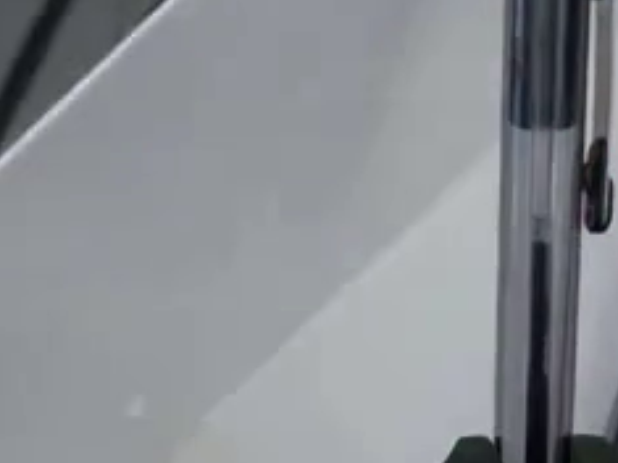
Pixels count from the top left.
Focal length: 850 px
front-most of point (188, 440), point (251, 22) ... Point (251, 22)
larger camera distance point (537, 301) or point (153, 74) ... Point (153, 74)
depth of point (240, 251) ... 18.1 cm
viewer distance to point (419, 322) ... 18.3 cm
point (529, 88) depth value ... 9.6 cm
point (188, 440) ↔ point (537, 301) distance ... 12.3 cm
